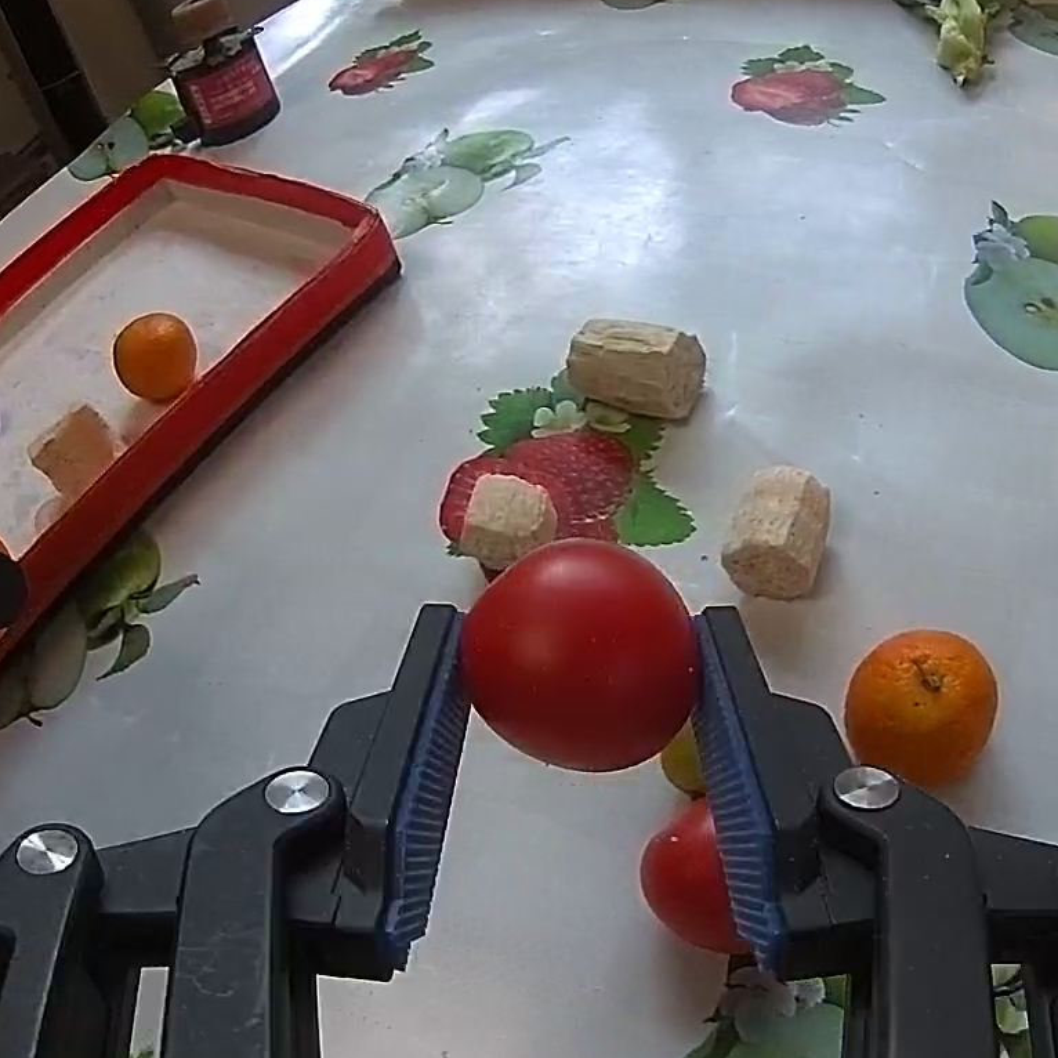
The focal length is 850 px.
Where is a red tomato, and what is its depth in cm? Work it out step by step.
Position in the image: (578, 653)
Edge pixels: (460, 654), (695, 654)
Apparent size = 695 - 460 = 235 px
Actual size: about 3.0 cm
Distance = focal length * actual size / apparent size = 850 * 3.0 / 235 = 10.9 cm
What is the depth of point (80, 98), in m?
1.705
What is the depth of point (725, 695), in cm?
9.3
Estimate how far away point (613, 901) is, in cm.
16.6
